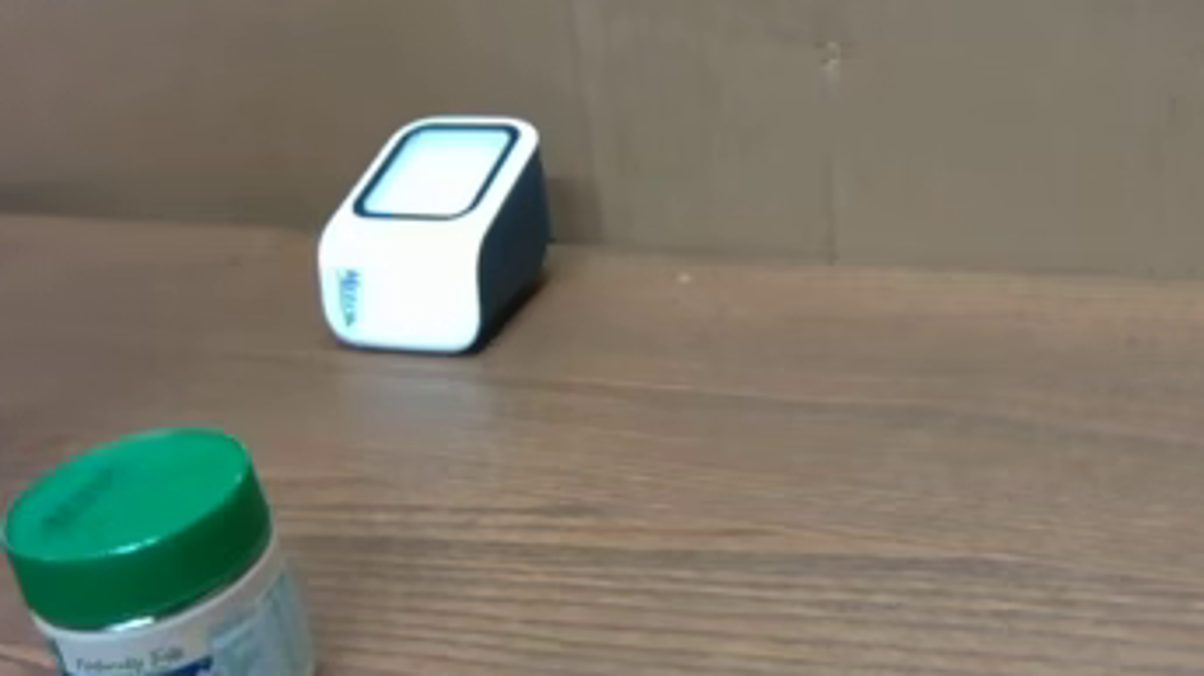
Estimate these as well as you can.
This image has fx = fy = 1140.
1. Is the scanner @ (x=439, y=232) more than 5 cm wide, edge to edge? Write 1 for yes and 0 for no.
1
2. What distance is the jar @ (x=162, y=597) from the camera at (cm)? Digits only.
30.3
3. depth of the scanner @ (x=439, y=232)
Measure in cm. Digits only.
55.8
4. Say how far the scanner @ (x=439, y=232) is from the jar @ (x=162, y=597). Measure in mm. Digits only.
282
